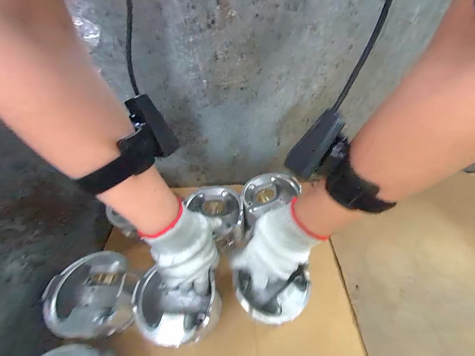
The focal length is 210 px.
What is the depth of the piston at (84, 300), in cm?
33.2
